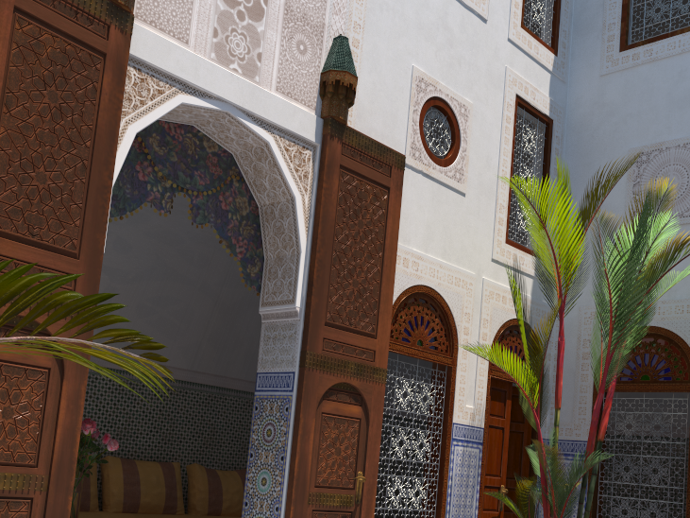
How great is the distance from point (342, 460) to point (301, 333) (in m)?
0.65

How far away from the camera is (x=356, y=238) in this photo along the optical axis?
412cm

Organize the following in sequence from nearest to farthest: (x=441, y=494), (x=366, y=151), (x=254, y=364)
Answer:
(x=366, y=151) < (x=441, y=494) < (x=254, y=364)

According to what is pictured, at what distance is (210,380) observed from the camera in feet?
20.6

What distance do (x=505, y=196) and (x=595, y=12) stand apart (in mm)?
1633

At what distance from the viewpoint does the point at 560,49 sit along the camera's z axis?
5913 mm

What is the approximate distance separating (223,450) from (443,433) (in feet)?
7.54

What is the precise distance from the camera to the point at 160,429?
5.90m

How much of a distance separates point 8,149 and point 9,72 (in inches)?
10.4

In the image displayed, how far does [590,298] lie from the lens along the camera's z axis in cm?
542

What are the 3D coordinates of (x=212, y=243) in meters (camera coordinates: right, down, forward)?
(-1.03, -0.12, 6.45)

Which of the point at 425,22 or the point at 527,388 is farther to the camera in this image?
the point at 425,22

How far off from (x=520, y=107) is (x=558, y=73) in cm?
53

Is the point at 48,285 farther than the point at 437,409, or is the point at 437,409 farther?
the point at 437,409

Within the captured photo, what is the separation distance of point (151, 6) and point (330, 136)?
1021 mm

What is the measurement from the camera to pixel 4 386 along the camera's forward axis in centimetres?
273

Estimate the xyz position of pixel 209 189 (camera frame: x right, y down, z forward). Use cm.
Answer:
(-63, -32, 390)

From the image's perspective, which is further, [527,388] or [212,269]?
[212,269]

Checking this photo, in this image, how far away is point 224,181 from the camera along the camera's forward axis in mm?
3974

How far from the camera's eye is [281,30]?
3981 millimetres

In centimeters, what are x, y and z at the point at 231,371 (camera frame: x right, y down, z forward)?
(-89, 89, 644)

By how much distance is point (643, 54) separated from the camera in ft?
18.4

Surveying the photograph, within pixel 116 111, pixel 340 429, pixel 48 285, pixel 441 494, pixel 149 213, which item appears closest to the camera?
pixel 48 285
